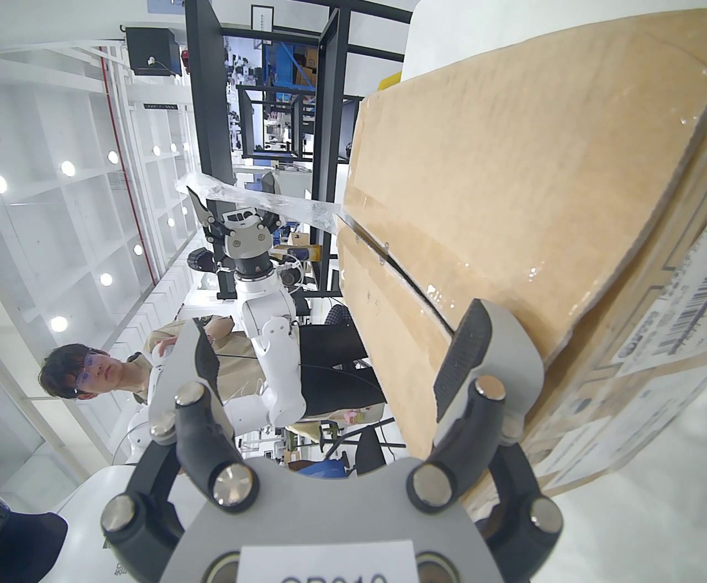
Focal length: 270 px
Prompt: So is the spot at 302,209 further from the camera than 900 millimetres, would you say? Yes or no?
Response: No

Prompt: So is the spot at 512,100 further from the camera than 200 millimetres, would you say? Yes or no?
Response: No

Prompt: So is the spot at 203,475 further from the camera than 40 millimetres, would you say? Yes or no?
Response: Yes

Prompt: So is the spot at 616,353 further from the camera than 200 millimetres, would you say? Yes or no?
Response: No

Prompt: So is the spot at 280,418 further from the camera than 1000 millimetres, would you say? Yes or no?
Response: No

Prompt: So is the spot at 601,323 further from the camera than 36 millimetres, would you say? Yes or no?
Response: Yes

